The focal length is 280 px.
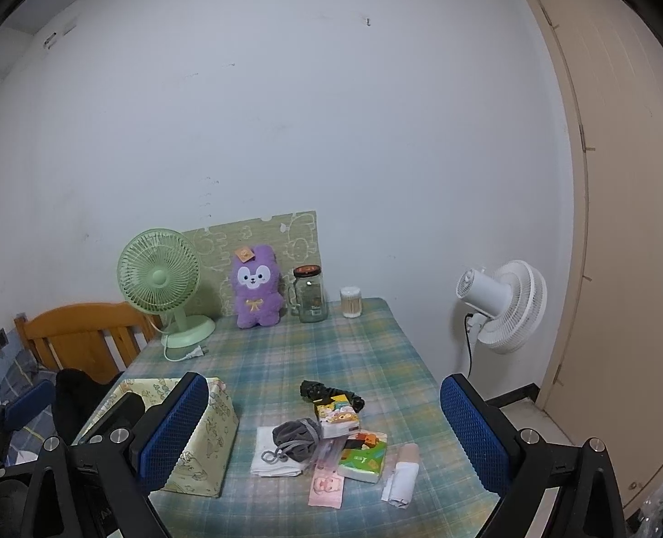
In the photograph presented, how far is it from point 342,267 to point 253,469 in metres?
0.621

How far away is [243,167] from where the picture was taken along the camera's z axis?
0.725 meters

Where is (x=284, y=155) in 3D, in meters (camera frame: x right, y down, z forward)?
(-0.129, -0.318, 0.731)

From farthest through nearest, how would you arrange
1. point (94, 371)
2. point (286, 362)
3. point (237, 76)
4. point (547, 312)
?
point (547, 312) > point (94, 371) > point (237, 76) > point (286, 362)

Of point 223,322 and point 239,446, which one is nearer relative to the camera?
point 239,446

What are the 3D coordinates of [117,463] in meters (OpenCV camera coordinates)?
(-0.057, 0.049, 0.044)

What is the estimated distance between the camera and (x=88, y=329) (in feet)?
2.450

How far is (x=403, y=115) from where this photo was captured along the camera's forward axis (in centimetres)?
72.8

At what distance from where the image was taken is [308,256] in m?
0.815

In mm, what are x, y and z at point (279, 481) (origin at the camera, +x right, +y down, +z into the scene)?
(-68, 275, 285)

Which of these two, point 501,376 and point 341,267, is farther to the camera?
point 501,376

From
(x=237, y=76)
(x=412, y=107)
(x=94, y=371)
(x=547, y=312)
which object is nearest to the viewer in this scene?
(x=237, y=76)

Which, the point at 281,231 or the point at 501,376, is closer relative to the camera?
the point at 281,231

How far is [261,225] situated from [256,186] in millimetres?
111

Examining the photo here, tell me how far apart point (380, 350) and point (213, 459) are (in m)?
0.402

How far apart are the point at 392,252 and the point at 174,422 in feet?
2.648

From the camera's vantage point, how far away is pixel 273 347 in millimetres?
631

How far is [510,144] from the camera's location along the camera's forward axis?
2.541 feet

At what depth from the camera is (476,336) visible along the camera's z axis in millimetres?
763

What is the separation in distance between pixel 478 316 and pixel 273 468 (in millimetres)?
694

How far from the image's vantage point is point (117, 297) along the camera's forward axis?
2.506ft

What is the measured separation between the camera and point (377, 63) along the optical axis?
0.671 m

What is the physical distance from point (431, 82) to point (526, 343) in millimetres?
1115
